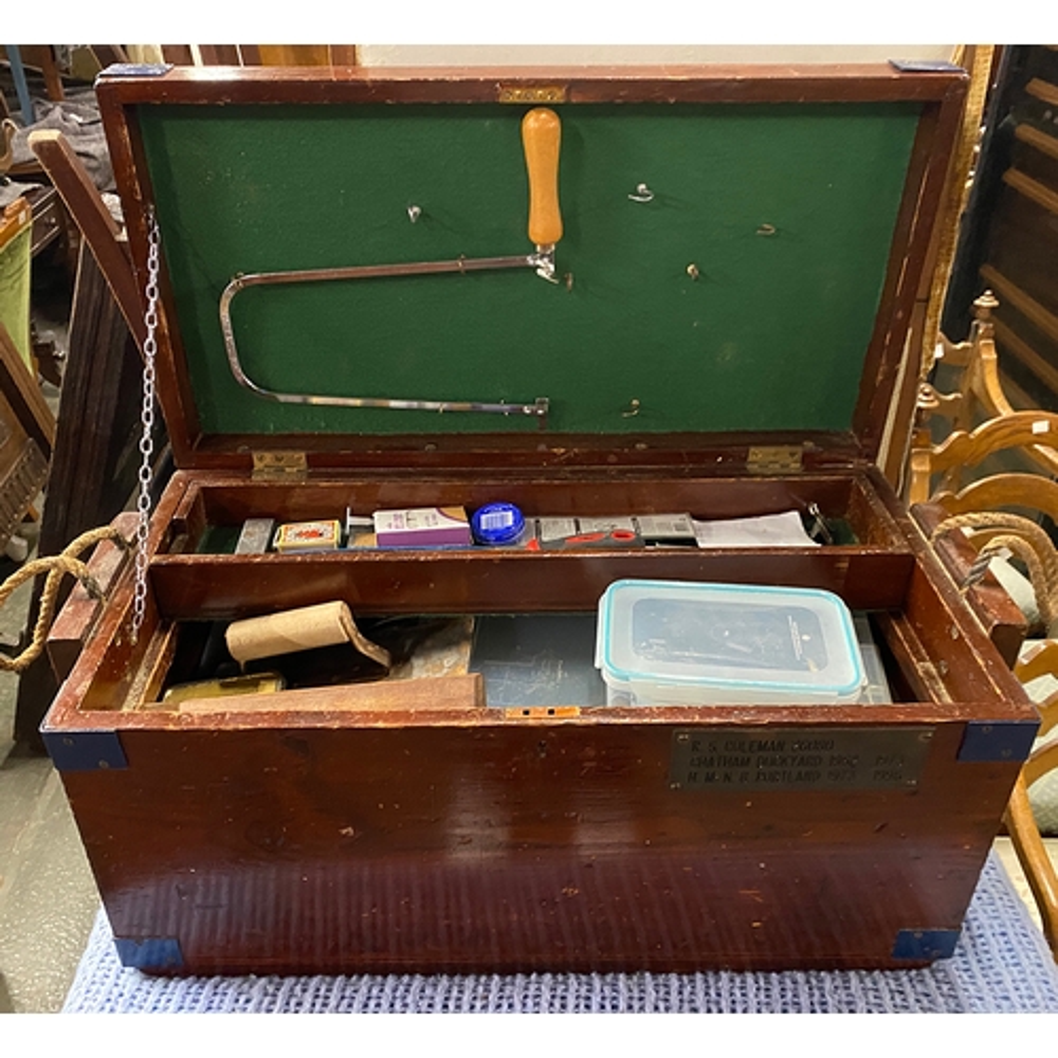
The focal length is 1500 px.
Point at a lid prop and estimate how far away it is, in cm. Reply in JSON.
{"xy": [149, 424], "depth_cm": 109.7}
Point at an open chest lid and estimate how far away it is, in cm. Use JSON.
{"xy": [504, 314], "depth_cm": 118.9}
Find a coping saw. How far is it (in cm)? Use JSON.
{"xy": [538, 261], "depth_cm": 115.0}
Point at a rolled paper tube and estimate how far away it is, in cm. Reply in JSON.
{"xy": [299, 633], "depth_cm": 112.3}
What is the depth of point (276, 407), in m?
1.23
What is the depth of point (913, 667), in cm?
110.0
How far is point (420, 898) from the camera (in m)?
1.04
